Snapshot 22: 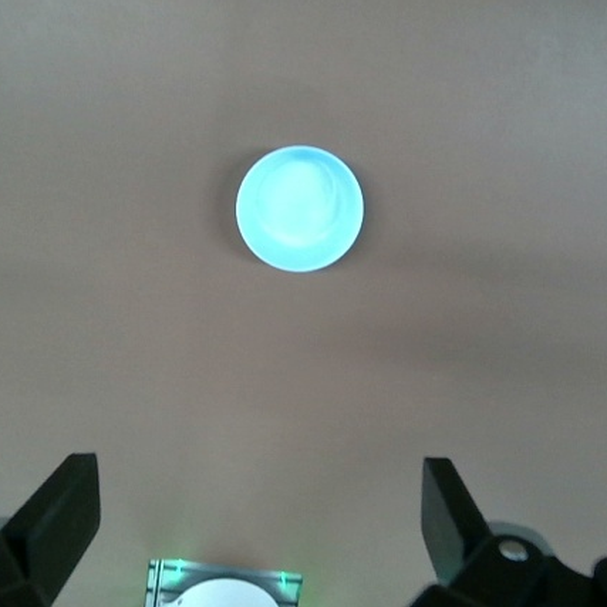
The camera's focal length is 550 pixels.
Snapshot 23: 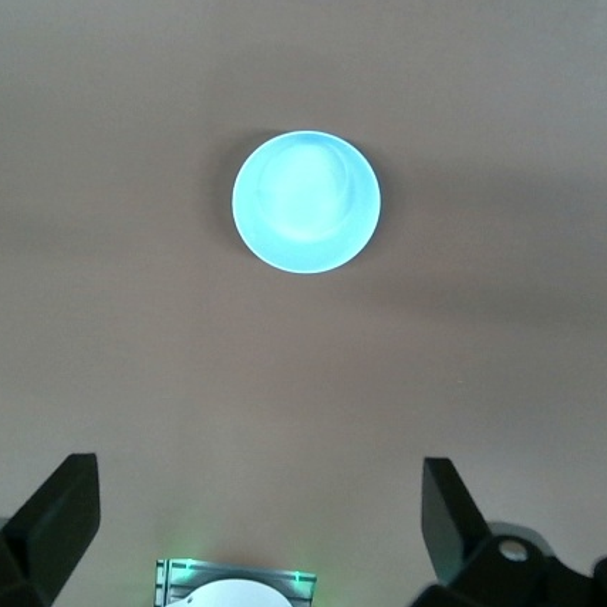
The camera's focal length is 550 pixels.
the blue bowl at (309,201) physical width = 5 in
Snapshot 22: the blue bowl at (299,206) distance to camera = 22 in
